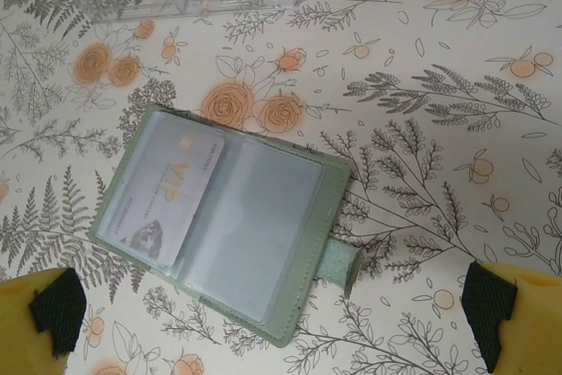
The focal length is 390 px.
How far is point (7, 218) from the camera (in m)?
0.31
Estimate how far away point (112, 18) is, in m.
0.35
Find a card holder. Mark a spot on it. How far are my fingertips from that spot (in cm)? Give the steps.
Where the fingertips would meet: pixel (274, 283), depth ≈ 9.3 cm
Card holder: pixel (259, 224), depth ≈ 22.7 cm
Forward = object depth - fingertip depth = 22.7 - 9.3 = 13.4 cm
Right of the fingertips ≈ -0.7 cm
Down from the fingertips ≈ 1.7 cm
Total distance = √(forward² + right² + down²) = √(13.4² + (-0.7)² + 1.7²) = 13.5 cm
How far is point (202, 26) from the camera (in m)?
0.30
